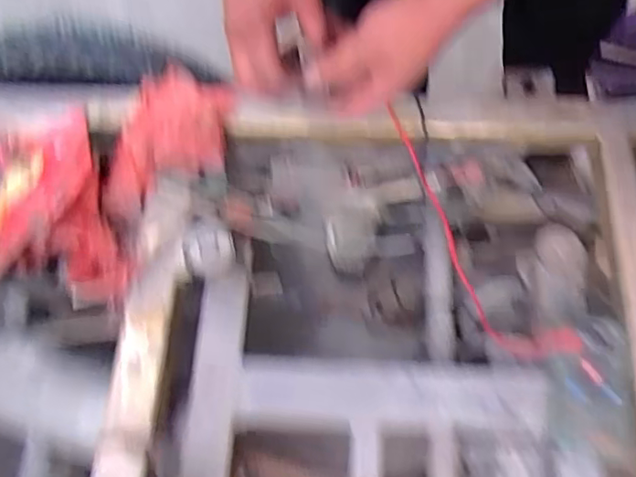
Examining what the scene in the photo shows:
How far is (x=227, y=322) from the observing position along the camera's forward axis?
542 millimetres

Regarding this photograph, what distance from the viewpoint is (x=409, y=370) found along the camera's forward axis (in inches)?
20.07

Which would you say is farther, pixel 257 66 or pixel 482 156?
pixel 482 156

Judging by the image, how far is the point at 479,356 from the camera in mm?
559

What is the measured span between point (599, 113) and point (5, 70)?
0.628 m

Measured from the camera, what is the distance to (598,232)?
532mm

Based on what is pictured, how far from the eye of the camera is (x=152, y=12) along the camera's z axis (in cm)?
116.5

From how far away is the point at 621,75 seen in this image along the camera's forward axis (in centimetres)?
100.0

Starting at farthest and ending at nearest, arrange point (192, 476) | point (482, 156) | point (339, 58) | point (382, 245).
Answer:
1. point (382, 245)
2. point (482, 156)
3. point (192, 476)
4. point (339, 58)

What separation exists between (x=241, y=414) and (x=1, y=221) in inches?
10.29

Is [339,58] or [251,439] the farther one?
[251,439]

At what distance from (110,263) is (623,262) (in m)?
0.458

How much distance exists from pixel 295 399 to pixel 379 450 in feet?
0.280

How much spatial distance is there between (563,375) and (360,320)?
0.470 metres

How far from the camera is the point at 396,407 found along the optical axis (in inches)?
19.78

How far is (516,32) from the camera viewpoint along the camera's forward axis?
0.694 m

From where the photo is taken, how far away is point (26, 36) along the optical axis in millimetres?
651

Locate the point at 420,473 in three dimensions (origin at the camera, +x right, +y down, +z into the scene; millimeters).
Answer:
(99, 224, 546)

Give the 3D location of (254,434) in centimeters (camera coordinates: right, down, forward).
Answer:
(-5.6, 17.4, 51.8)

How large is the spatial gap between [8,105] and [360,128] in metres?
0.319

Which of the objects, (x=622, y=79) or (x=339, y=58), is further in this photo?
(x=622, y=79)

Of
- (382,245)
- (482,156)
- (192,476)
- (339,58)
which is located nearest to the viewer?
(339,58)

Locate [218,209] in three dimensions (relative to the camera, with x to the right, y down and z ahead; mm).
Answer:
(-92, -27, 541)
